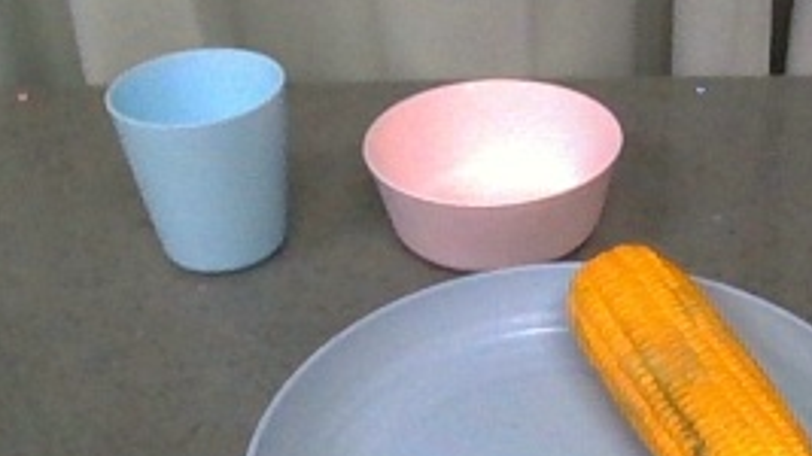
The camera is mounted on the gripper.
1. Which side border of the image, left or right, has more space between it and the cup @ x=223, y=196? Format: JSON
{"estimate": "right"}
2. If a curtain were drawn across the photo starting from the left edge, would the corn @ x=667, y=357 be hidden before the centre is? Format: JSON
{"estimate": "no"}
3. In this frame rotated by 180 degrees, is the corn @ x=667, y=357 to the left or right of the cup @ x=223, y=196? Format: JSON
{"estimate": "left"}
